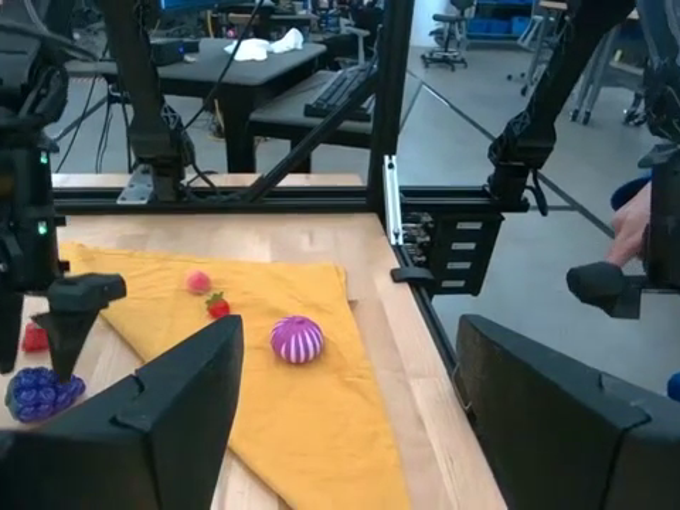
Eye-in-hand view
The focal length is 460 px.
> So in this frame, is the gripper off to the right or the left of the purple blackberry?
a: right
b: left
a
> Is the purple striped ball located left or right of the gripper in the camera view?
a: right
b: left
b
